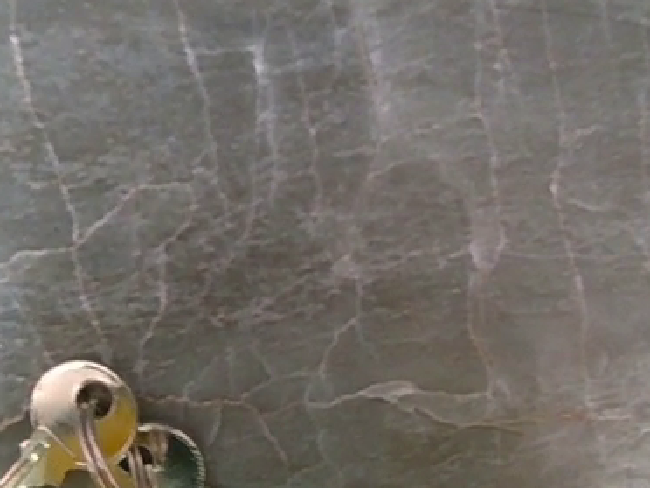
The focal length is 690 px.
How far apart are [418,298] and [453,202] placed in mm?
13

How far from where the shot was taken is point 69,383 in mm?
84

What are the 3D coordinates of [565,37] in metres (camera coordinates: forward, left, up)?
(0.084, -0.029, 0.024)

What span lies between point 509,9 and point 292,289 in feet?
0.137

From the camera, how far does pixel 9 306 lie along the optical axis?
8.2cm

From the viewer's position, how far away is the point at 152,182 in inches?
3.19

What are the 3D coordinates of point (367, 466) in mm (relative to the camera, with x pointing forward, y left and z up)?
(91, -6, -30)

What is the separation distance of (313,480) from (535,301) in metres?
0.038

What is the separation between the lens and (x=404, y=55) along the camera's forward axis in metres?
0.082

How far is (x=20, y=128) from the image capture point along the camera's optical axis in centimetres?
7.8

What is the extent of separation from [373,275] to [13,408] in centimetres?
4.9

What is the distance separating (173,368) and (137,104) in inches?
1.28

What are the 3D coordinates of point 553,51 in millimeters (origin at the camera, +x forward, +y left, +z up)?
(84, -27, 23)

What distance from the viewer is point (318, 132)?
0.270 ft

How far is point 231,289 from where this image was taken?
0.277 feet

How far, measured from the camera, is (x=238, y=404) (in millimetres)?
88

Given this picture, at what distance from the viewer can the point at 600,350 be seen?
92mm
